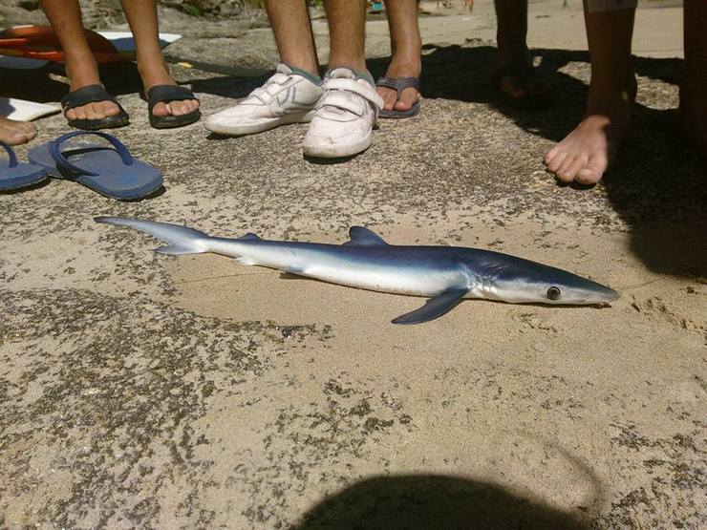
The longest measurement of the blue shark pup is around 2.4 ft.
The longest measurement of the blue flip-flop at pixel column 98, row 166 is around 0.8 ft.
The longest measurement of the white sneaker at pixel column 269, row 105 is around 0.8 ft.
